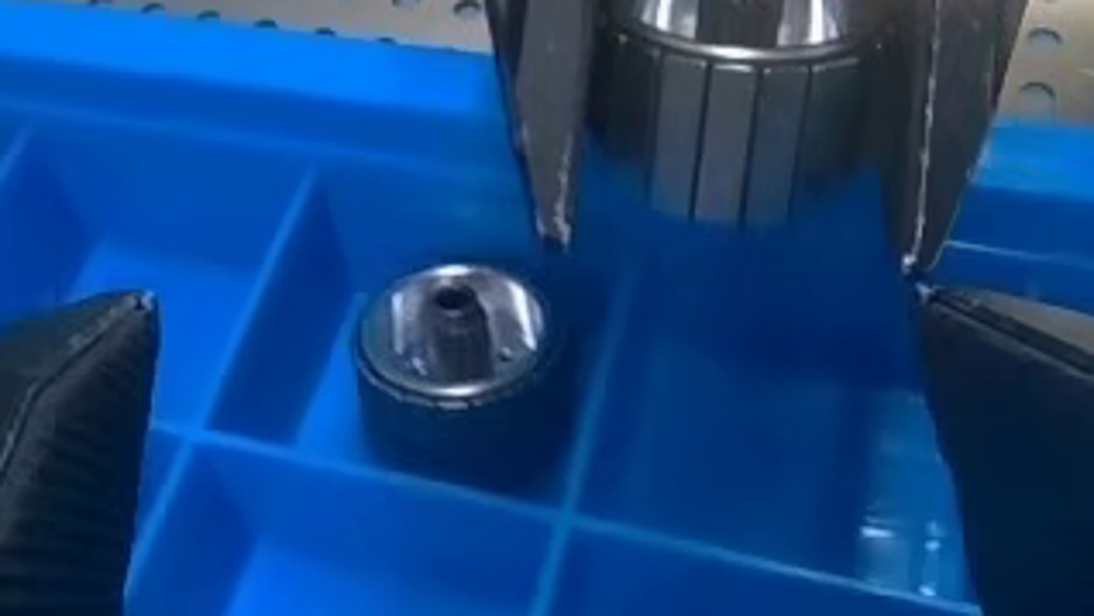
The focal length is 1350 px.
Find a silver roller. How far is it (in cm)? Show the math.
Pixel: (734, 53)
Endpoints: (597, 71), (861, 97)
Apparent size = sqrt((861 - 597)**2 + (97 - 71)**2) = 265 px
Real size ~ 3.1 cm
Distance = focal length * real size / apparent size = 1350 * 3.1 / 265 = 15.8 cm
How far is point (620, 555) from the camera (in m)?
0.183
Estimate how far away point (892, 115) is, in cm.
16.2
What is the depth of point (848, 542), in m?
0.201
